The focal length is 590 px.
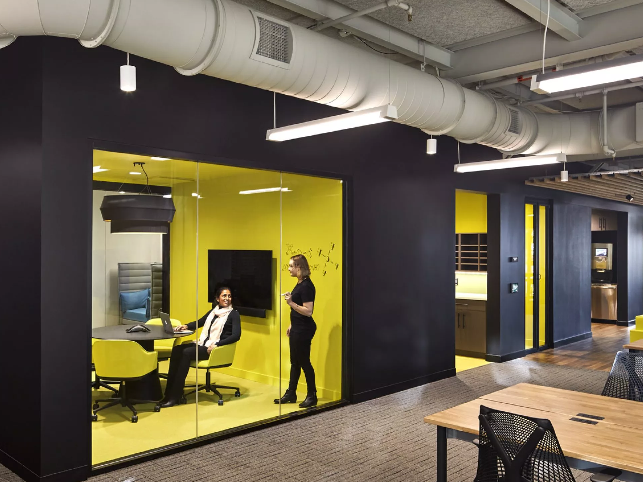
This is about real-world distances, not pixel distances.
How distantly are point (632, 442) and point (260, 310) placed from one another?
3.75m

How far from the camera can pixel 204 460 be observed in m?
4.98

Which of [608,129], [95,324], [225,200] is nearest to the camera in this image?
[95,324]

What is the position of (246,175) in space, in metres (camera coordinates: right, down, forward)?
(-0.75, -0.66, 5.89)

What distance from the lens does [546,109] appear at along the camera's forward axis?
8.50 m

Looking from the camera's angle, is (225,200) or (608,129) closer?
(225,200)

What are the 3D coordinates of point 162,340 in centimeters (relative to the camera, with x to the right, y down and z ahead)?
(-143, 89, 524)

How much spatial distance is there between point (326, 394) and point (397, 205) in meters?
2.52

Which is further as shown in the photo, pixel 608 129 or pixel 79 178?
pixel 608 129

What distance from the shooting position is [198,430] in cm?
541

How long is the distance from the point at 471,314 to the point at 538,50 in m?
5.24

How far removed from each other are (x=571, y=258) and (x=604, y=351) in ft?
6.10

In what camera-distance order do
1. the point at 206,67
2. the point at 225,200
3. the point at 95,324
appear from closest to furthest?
the point at 206,67 → the point at 95,324 → the point at 225,200

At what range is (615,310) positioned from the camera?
48.1 ft

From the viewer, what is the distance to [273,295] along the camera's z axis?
20.4ft

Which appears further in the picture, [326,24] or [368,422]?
[368,422]

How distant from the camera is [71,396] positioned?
4.53 meters

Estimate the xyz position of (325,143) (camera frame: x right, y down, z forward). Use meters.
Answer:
(0.05, -1.09, 6.58)

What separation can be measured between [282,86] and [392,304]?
369 centimetres

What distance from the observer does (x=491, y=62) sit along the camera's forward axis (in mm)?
6096

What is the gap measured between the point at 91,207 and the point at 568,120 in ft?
19.3

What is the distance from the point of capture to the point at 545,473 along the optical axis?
2.79 m

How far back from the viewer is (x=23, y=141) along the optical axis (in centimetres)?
455
